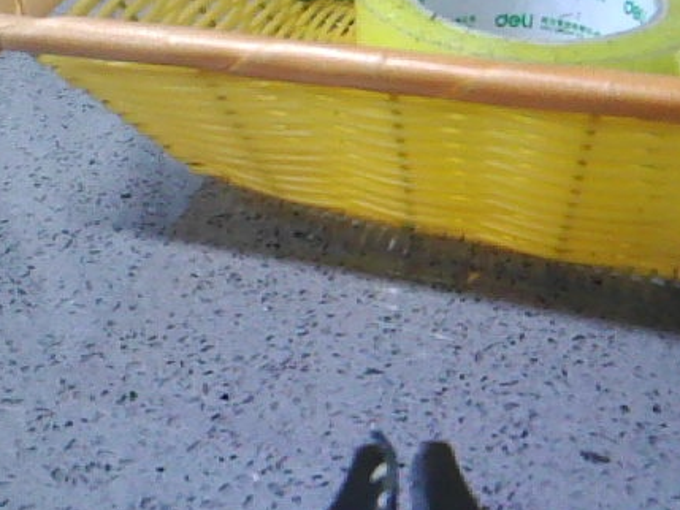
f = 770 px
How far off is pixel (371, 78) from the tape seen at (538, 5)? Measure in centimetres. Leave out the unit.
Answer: 14.3
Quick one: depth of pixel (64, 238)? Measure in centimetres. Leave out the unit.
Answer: 24.2
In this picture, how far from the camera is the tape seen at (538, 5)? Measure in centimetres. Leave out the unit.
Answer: 28.7
